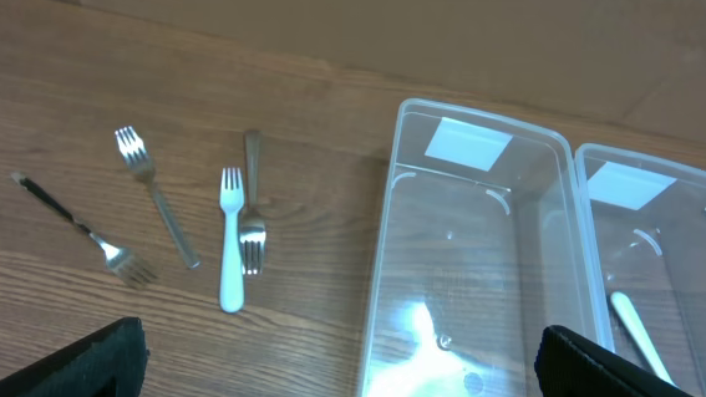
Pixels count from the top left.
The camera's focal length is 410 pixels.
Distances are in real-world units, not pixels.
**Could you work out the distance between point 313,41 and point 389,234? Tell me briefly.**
roughly 12.0 in

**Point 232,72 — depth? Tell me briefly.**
Depth: 21.5 in.

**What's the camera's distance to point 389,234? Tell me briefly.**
About 17.7 in from the camera.

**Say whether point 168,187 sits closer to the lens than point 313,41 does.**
yes

